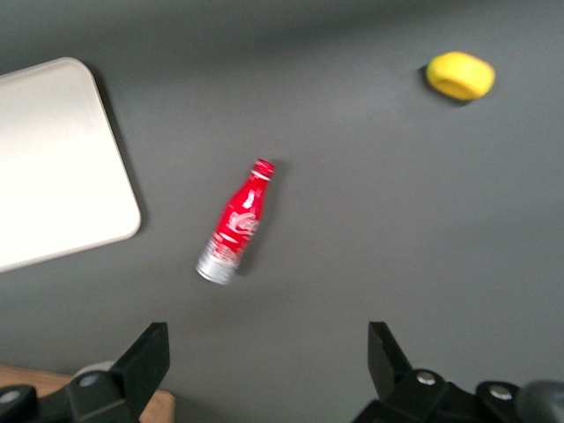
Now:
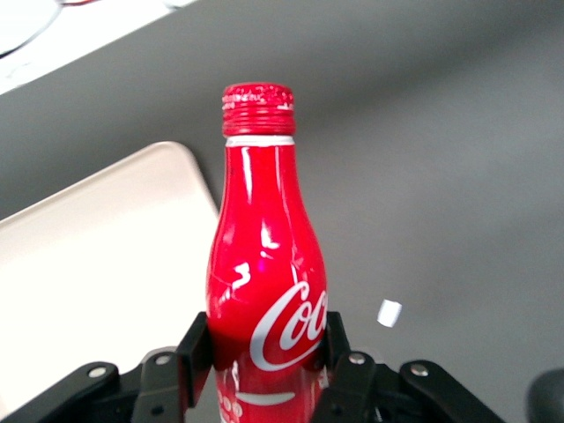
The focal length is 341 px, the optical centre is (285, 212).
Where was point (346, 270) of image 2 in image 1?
[208, 192]
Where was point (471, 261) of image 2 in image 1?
[305, 197]
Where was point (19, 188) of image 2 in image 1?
out of view
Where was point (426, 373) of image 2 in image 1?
on the gripper
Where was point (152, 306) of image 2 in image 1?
[50, 201]
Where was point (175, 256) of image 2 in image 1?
[72, 162]
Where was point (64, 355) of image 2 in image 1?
out of view
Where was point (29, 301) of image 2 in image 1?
out of view
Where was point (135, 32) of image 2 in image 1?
out of view
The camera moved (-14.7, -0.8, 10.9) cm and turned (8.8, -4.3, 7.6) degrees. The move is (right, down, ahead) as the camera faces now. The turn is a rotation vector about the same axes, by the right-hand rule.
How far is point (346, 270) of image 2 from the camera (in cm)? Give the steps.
Match in image 1: (208, 192)
Lens distortion: small
With the camera's turn undone = (208, 192) rotated by (-8.8, 4.3, -7.6) degrees = (236, 253)
Parallax in x = 236 - 346 = -110 px
Pixels from centre = 236 - 285 = -49 px
Depth = (focal length * move right - pixels from centre * move ahead) / parallax = (341 * (-14.7) - (-49) * 10.9) / (-110) = (-5012.7 - (-534.1)) / (-110) = -4478.6 / (-110) = 40.7 cm
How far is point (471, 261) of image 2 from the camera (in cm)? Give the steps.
Match in image 1: (305, 197)
Lens distortion: small
With the camera's turn undone = (305, 197) rotated by (-8.8, 4.3, -7.6) degrees = (332, 245)
Parallax in x = 332 - 471 = -139 px
Pixels from centre = 332 - 285 = 47 px
Depth = (focal length * move right - pixels from centre * move ahead) / parallax = (341 * (-14.7) - 47 * 10.9) / (-139) = (-5012.7 - 512.3) / (-139) = -5525 / (-139) = 39.7 cm
